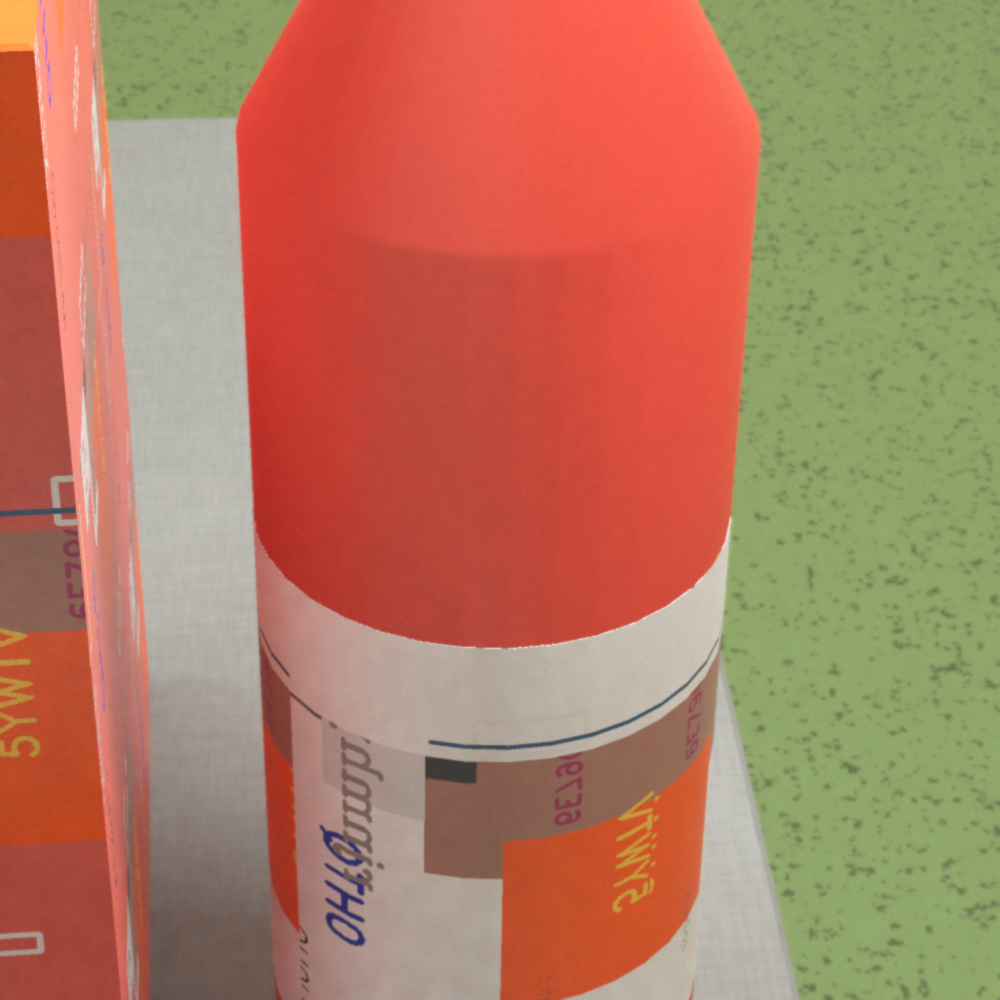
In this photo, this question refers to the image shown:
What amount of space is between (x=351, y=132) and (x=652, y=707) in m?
0.12

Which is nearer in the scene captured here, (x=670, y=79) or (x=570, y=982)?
(x=670, y=79)

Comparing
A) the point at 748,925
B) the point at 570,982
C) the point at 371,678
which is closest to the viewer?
the point at 371,678

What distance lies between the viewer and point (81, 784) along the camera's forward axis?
45.3 centimetres

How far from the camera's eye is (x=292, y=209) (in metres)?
0.43

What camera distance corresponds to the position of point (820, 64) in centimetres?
260.0

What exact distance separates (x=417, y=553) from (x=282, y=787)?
7.9 centimetres

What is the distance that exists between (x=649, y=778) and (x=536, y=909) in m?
0.03

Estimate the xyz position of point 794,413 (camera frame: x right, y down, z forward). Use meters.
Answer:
(0.229, -0.067, 2.097)

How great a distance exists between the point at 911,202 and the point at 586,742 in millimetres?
1954

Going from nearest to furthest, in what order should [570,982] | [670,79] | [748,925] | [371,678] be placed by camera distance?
[670,79]
[371,678]
[570,982]
[748,925]

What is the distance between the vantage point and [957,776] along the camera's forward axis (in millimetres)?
1749

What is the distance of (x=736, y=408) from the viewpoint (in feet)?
1.55

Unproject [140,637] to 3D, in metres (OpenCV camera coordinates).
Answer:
(-0.087, 0.033, 0.654)

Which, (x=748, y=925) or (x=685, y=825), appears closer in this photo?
(x=685, y=825)

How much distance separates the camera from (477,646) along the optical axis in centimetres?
46.3

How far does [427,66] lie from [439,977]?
0.18 metres

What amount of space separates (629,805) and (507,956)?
3.8 centimetres

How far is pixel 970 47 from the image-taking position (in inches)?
103.75

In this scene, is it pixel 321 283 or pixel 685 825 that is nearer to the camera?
pixel 321 283

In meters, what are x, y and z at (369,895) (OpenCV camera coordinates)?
(-0.024, 0.074, 0.504)

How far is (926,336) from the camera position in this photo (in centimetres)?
219.4

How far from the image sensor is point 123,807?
1.725 feet
